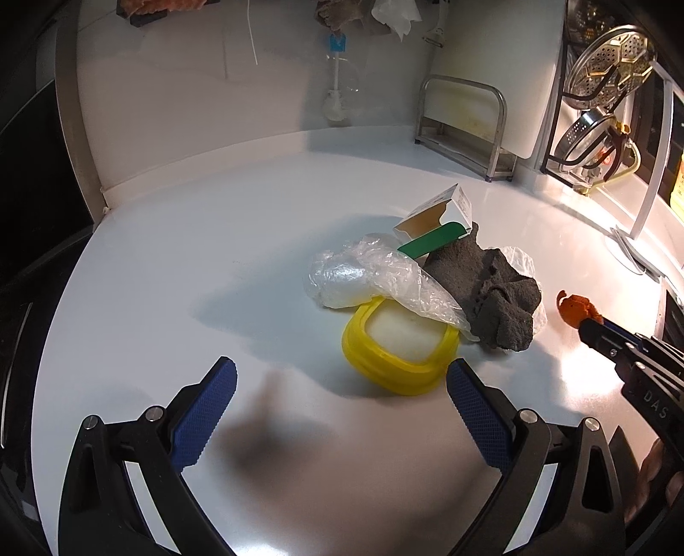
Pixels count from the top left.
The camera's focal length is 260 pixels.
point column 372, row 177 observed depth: 0.35 m
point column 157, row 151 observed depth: 0.33 m
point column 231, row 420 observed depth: 0.13 m
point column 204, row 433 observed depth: 0.07 m
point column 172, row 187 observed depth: 0.37 m
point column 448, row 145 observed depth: 0.44 m
